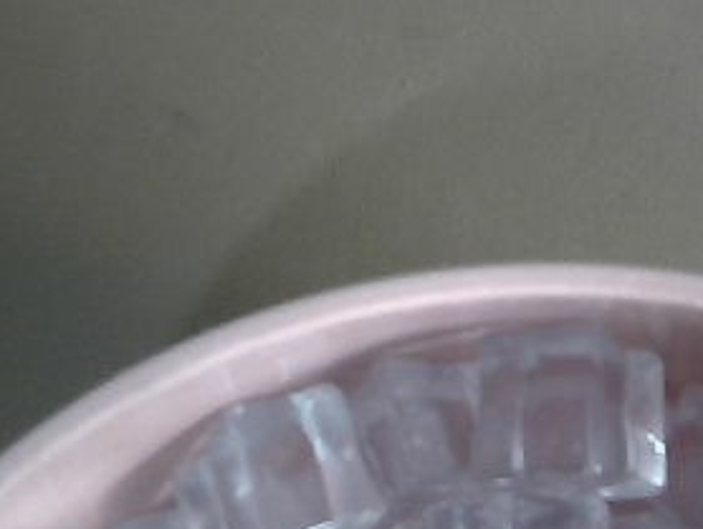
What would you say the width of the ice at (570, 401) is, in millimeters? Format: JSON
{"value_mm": 28}
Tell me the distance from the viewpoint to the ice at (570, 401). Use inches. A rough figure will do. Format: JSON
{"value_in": 7}
